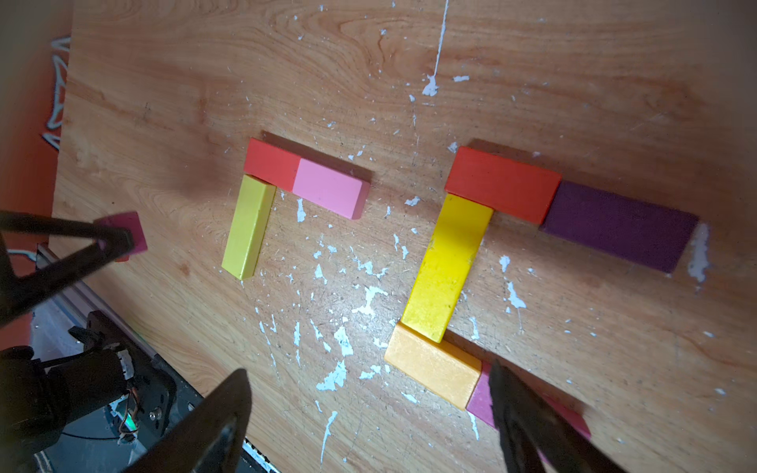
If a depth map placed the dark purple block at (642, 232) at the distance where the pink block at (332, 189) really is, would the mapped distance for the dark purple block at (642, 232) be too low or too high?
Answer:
too high
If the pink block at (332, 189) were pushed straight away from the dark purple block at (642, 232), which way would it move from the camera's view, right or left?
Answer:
left
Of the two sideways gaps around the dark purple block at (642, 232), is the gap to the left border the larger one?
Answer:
yes
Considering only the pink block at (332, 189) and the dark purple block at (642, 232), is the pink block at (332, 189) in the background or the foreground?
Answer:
the background
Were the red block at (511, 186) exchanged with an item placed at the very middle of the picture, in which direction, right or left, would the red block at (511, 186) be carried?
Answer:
left
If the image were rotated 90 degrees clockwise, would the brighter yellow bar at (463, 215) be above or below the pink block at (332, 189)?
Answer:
below
